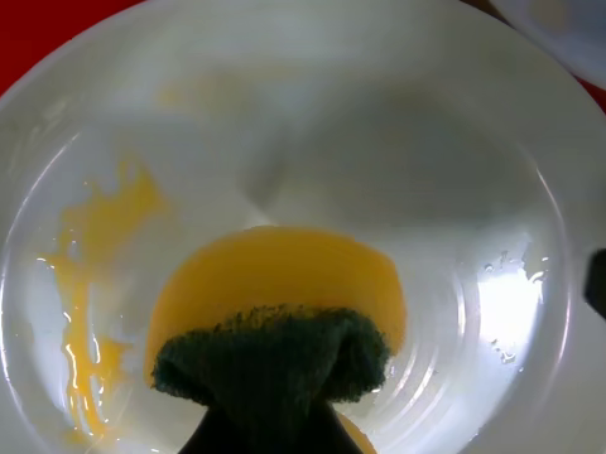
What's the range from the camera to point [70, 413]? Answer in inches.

Its depth is about 4.4 in.

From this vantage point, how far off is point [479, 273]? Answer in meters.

Close to 0.124 m.

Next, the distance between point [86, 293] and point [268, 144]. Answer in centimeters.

Best guess: 6.3 cm.

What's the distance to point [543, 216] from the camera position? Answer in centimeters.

Looks like 12.2 cm.

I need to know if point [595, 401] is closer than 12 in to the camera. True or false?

True.

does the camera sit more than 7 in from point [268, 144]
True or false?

False.

